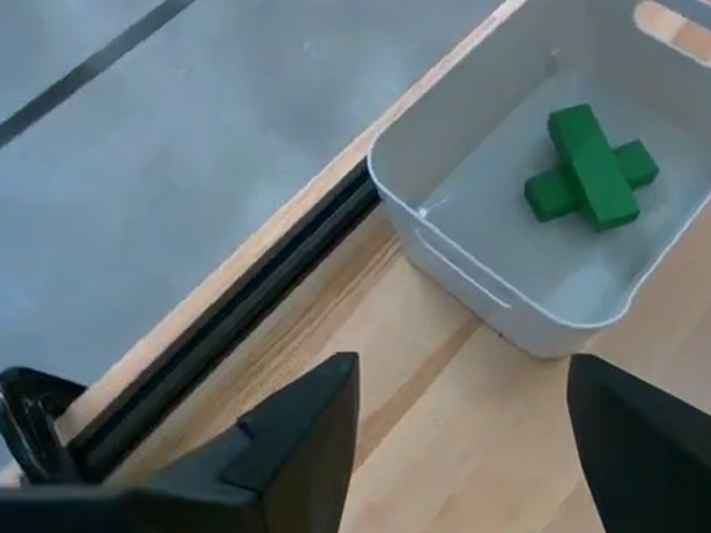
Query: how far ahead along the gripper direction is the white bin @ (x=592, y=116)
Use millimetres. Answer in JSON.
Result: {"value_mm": 242}
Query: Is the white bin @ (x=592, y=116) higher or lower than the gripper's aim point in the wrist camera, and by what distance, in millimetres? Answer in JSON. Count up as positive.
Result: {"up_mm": 37}
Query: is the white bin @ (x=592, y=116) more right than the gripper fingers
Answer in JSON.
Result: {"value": true}
